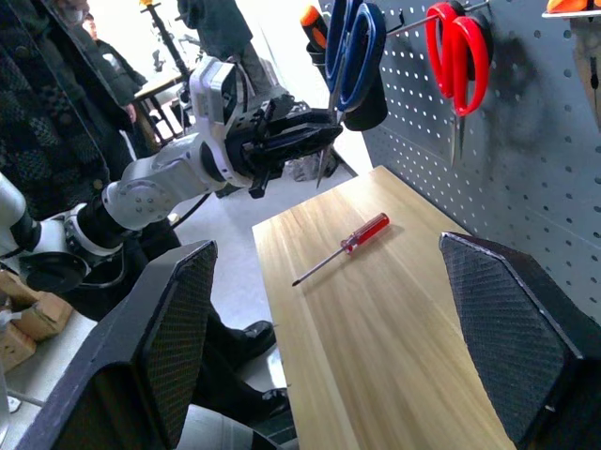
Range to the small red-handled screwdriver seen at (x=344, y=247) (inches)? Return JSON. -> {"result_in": 21.8}
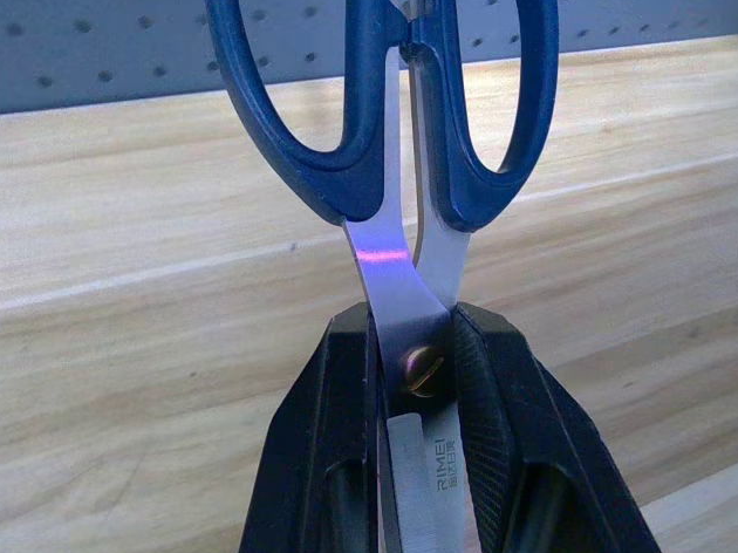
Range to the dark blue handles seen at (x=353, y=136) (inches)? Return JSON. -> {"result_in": 3.5}
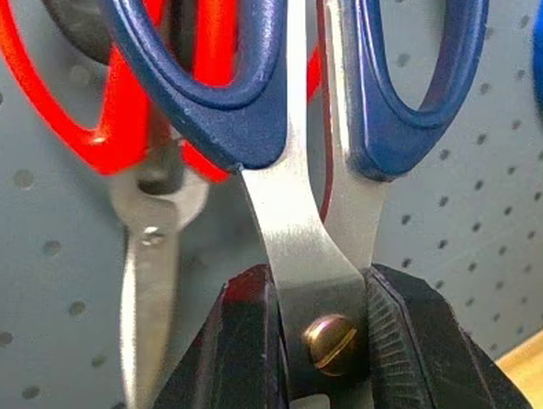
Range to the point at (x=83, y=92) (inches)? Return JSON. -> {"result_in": 6.2}
